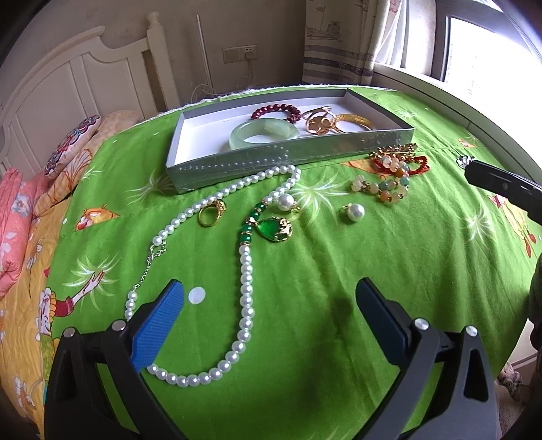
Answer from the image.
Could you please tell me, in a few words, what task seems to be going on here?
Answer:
Sorting or tidying jewelry
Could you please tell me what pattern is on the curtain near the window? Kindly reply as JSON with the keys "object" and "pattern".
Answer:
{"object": "curtain", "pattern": "horizontal stripes"}
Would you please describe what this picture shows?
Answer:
A robot gripper with blue pads is held over a green cloth on which a pearl necklace, rings and other jewelry lie near a gray tray with a white interior that holds bracelets and other pieces.
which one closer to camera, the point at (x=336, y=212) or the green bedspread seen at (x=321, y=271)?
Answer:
the green bedspread seen at (x=321, y=271)
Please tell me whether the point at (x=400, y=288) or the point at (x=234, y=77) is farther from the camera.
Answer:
the point at (x=234, y=77)
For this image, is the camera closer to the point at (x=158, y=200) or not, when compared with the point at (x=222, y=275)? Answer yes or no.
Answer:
no
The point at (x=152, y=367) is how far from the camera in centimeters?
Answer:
9.0 centimetres
